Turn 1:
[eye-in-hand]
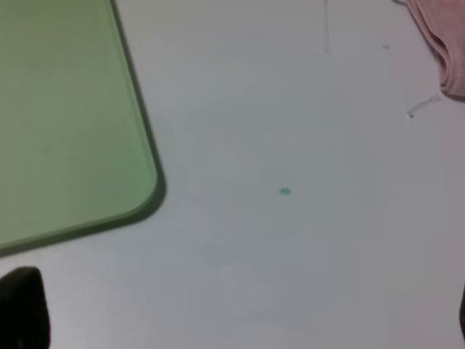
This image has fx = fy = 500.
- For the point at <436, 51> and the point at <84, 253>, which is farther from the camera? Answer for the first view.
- The point at <436, 51>.
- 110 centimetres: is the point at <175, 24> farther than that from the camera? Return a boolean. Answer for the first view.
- False
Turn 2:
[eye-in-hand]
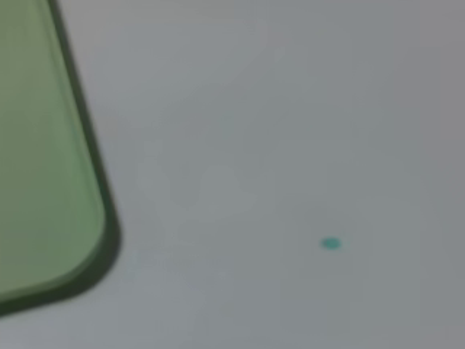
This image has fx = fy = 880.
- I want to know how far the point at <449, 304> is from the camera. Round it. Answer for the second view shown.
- 40 centimetres.
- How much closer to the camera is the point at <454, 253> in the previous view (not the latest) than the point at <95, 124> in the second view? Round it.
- 6 centimetres.
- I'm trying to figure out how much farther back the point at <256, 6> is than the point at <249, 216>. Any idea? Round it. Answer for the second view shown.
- 8 centimetres.
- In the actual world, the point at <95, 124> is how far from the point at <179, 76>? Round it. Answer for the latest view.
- 5 centimetres.
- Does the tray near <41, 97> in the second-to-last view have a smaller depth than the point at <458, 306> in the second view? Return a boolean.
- False
